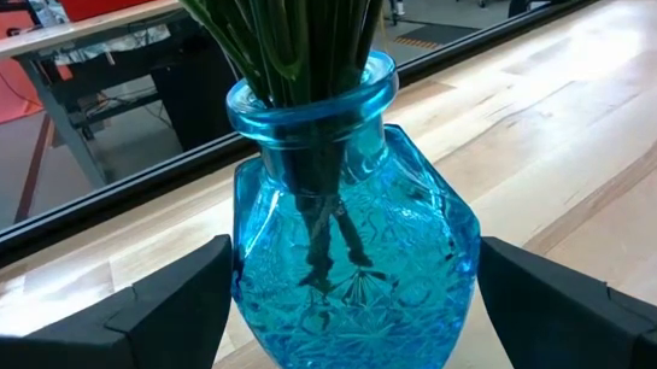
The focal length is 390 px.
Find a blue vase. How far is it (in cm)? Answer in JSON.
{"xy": [357, 228], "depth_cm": 9.4}
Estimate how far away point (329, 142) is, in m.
0.088
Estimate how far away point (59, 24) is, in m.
2.121
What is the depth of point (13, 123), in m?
3.816
